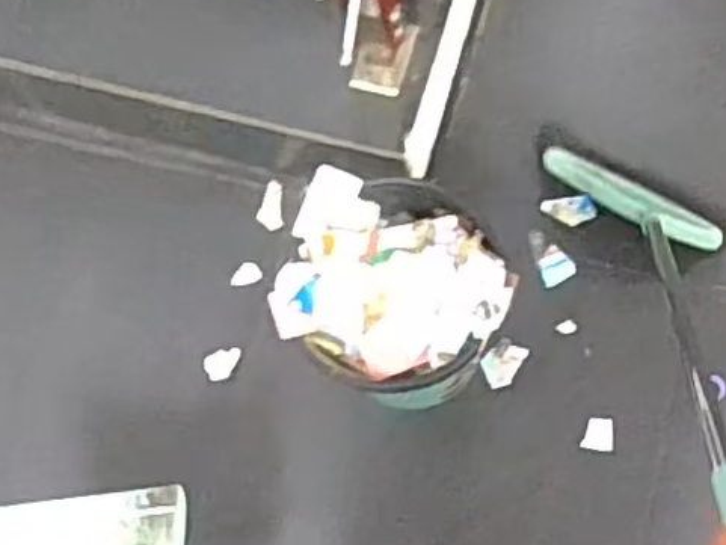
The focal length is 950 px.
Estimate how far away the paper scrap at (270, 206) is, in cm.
144.8
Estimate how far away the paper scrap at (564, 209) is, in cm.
142.5
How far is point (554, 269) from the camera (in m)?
1.403
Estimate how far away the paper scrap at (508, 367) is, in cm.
137.4
